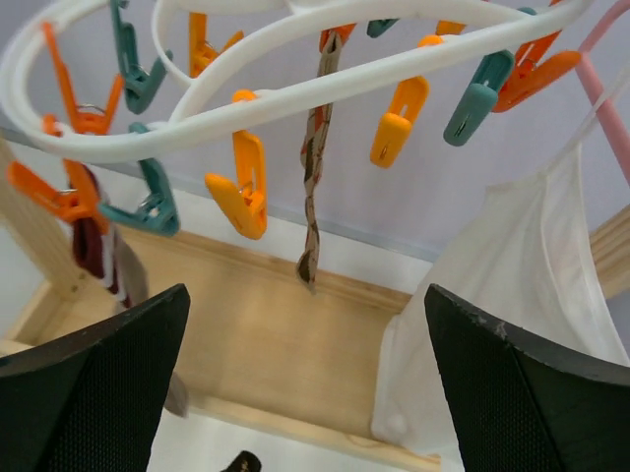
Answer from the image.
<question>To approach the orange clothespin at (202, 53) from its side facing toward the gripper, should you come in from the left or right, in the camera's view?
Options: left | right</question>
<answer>right</answer>
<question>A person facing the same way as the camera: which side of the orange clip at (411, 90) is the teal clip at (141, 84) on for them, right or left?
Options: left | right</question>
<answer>left</answer>
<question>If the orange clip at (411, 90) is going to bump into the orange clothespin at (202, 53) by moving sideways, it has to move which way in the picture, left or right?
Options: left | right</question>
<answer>left</answer>
